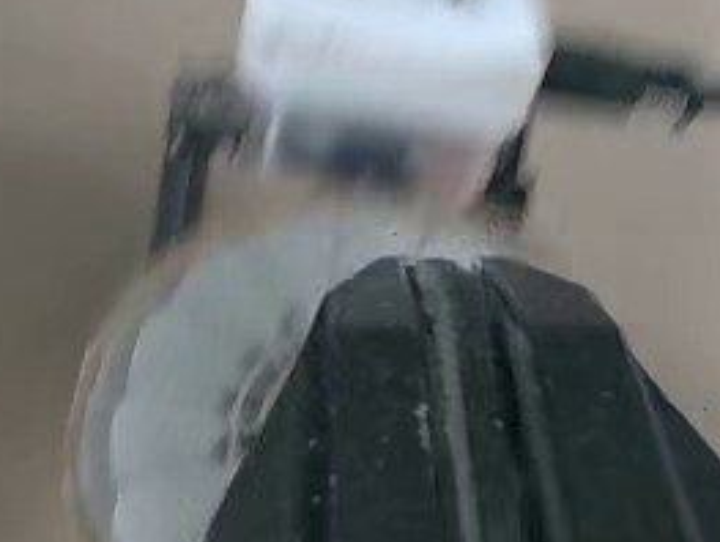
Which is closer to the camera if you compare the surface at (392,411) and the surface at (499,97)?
surface at (392,411)
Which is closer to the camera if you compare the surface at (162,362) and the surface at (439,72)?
surface at (162,362)
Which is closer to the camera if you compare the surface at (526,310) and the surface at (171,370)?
surface at (526,310)
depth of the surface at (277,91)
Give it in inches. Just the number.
7
